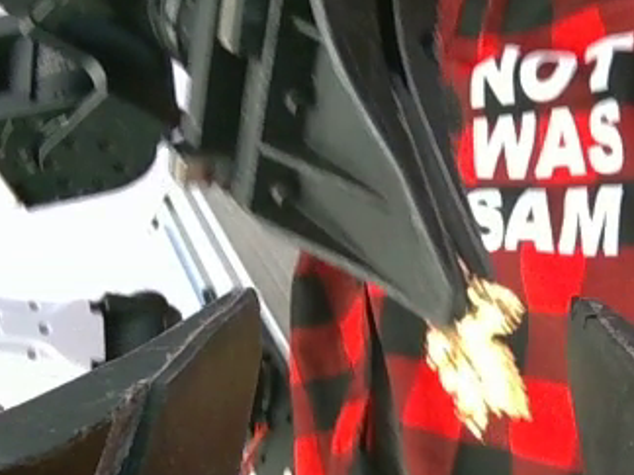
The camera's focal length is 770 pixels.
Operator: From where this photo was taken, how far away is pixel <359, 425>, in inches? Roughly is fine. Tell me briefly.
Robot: Close to 19 inches.
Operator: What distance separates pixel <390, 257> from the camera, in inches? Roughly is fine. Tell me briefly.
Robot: The depth is 8 inches.
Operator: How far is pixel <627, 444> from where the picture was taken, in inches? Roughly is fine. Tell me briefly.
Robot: About 4 inches.
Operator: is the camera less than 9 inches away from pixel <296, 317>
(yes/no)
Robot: no
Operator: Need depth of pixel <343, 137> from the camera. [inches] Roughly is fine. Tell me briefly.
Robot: 9 inches, roughly.
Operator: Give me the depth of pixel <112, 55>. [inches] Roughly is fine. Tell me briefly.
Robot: 12 inches or so.
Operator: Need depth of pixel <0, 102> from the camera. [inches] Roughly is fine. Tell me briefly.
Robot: 12 inches.
